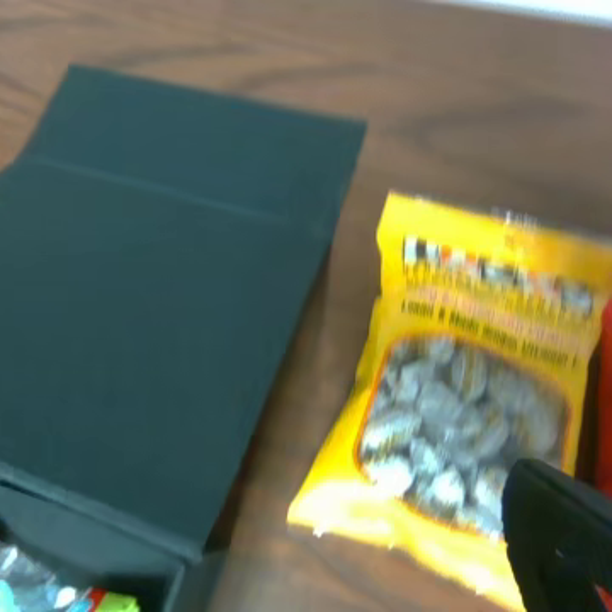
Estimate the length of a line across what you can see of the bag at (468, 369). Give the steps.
True size ≈ 16.4 cm
Edge pixels: (411, 554), (516, 220)
Apparent size = sqrt((516 - 411)^2 + (554 - 220)^2) = 350 px
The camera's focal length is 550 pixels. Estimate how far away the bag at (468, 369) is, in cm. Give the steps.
Distance = focal length * true size / apparent size = 550 * 16.4 / 350 = 25.8 cm
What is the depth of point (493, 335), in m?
0.24
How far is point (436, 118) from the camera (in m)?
0.32
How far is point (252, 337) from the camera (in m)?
0.24
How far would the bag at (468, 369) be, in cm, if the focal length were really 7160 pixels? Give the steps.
Distance = focal length * true size / apparent size = 7160 * 16.4 / 350 = 335.5 cm
